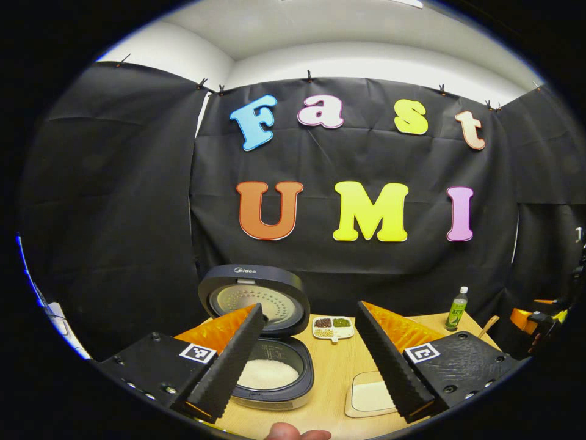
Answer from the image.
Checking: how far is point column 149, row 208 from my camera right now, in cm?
The camera is 70.9 cm from point column 149, row 208.
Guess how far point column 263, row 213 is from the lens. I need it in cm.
Depth: 91.0 cm.
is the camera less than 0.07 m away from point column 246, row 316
no
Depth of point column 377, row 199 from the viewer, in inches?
Point column 377, row 199 sits about 30.8 in away.
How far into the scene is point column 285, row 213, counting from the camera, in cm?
Its depth is about 88.7 cm.
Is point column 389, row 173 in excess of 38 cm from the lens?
yes
